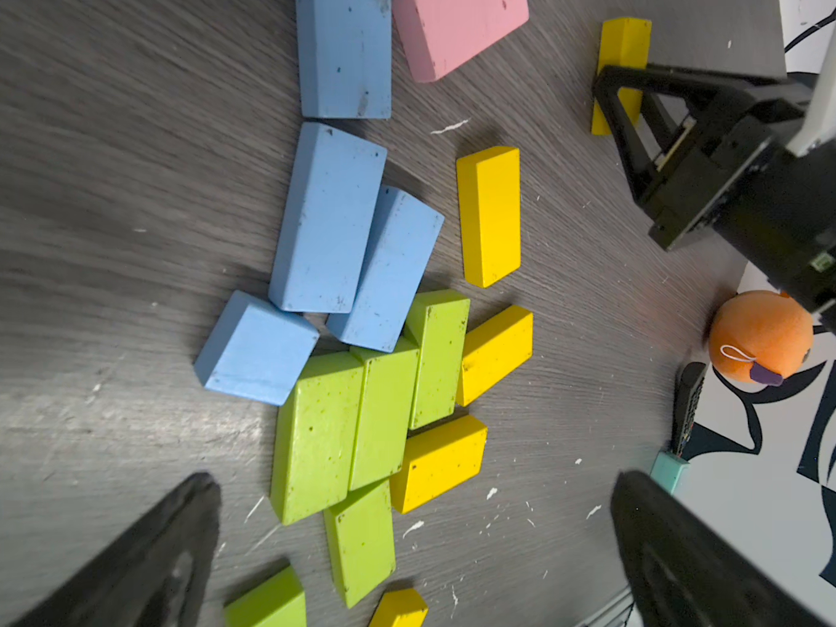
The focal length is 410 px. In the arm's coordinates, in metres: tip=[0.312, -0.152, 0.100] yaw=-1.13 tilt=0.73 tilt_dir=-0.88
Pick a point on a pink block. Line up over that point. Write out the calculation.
Pink block: at (465, 7)
Going straight down, the gripper lands at: (278, 371)
Gap right in the image ≈ 0.086 m
Gap up in the image ≈ 0.117 m
Image right, in the arm's axes = (cos(yaw), sin(yaw)) = (cos(-1.13), sin(-1.13)) = (0.427, -0.904)
Image up, in the arm's axes = (-sin(yaw), cos(yaw)) = (0.904, 0.427)
Move = gap right × image right + gap up × image up = 0.086 × (0.427, -0.904) + 0.117 × (0.904, 0.427) = (0.142, -0.028) m
Target = tip + move = (0.312, -0.152) + (0.142, -0.028) = (0.454, -0.180) m
Length of the move = √(0.142² + (-0.028)²) = 0.145 m
Lined up before moving (within 0.02 m)? 0.145 ≥ 0.02, so no
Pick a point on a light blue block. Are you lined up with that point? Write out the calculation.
Light blue block: at (260, 343)
Going straight down, the gripper lands at: (278, 371)
Gap right in the image ≈ -0.005 m
Gap up in the image ≈ 0.011 m
Image right, in the arm's axes = (cos(yaw), sin(yaw)) = (cos(-1.13), sin(-1.13)) = (0.427, -0.904)
Image up, in the arm's axes = (-sin(yaw), cos(yaw)) = (0.904, 0.427)
Move = gap right × image right + gap up × image up = -0.005 × (0.427, -0.904) + 0.011 × (0.904, 0.427) = (0.008, 0.009) m
Target = tip + move = (0.312, -0.152) + (0.008, 0.009) = (0.320, -0.143) m
Length of the move = √(0.008² + 0.009²) = 0.012 m
Lined up (within 0.02 m)? 0.012 < 0.02, so yes
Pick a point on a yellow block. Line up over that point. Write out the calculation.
Yellow block: at (486, 172)
Going straight down, the gripper lands at: (278, 371)
Gap right in the image ≈ 0.107 m
Gap up in the image ≈ 0.058 m
Image right, in the arm's axes = (cos(yaw), sin(yaw)) = (cos(-1.13), sin(-1.13)) = (0.427, -0.904)
Image up, in the arm's axes = (-sin(yaw), cos(yaw)) = (0.904, 0.427)
Move = gap right × image right + gap up × image up = 0.107 × (0.427, -0.904) + 0.058 × (0.904, 0.427) = (0.098, -0.072) m
Target = tip + move = (0.312, -0.152) + (0.098, -0.072) = (0.410, -0.224) m
Length of the move = √(0.098² + (-0.072)²) = 0.122 m
Lined up before moving (within 0.02 m)? 0.122 ≥ 0.02, so no
